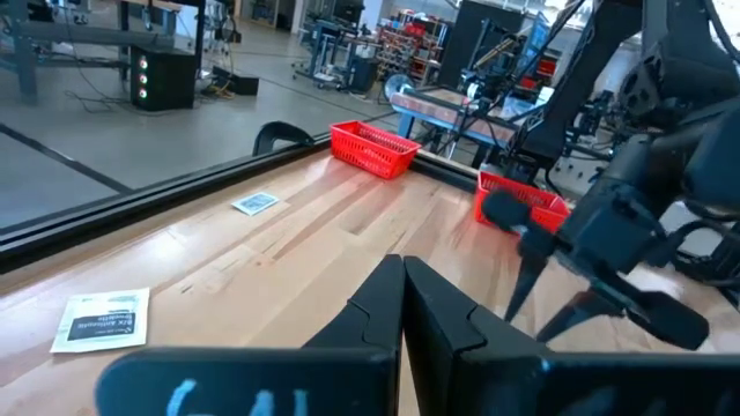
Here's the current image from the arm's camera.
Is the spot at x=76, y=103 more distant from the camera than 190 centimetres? Yes
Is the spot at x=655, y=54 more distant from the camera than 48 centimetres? No
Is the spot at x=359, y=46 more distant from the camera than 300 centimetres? Yes
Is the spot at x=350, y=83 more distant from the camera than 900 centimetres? No
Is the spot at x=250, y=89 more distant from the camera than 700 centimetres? No
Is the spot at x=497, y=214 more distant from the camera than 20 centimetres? Yes
